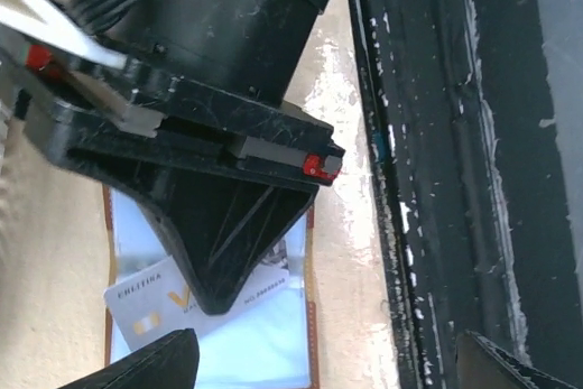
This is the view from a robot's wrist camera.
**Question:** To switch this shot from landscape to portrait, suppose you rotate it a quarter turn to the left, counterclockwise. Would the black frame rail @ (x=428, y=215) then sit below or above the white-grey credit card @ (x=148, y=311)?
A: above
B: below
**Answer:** A

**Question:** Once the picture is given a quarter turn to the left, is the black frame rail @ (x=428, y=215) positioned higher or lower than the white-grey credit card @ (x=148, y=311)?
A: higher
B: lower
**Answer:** A

